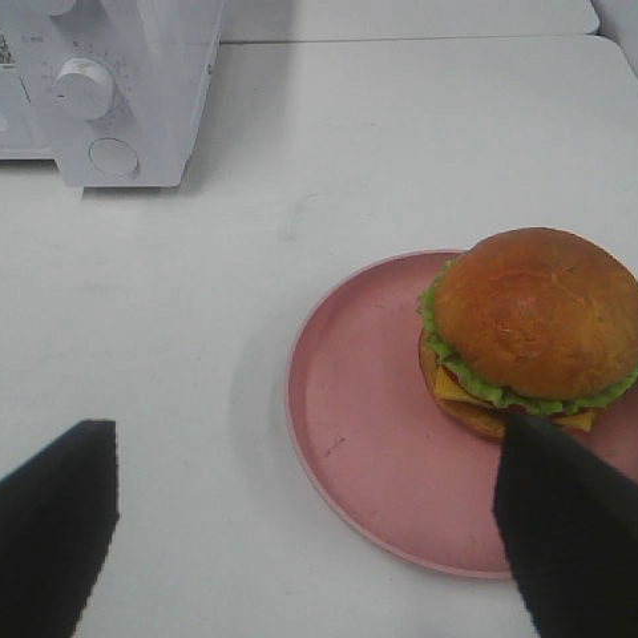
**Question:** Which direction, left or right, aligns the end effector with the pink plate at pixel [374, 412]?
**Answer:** Right

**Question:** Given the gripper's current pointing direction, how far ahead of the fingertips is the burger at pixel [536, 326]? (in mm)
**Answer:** 192mm

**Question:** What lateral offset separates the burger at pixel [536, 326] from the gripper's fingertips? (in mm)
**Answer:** 115mm to the right

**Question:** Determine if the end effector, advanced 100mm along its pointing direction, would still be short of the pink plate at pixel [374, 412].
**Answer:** Yes

